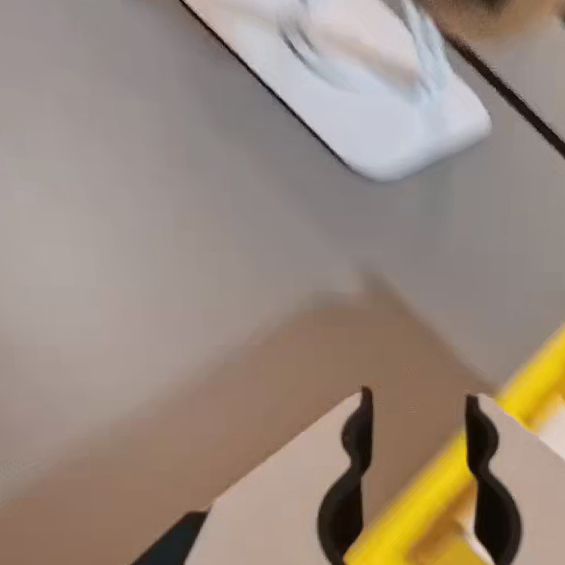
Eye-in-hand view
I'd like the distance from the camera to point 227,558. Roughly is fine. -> About 8 centimeters.
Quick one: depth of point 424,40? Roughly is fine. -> About 46 centimeters.
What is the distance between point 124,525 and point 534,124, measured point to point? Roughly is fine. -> About 48 centimeters.
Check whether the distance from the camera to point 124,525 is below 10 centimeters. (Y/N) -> N.
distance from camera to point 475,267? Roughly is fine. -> About 43 centimeters.
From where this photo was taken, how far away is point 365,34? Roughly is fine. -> About 55 centimeters.
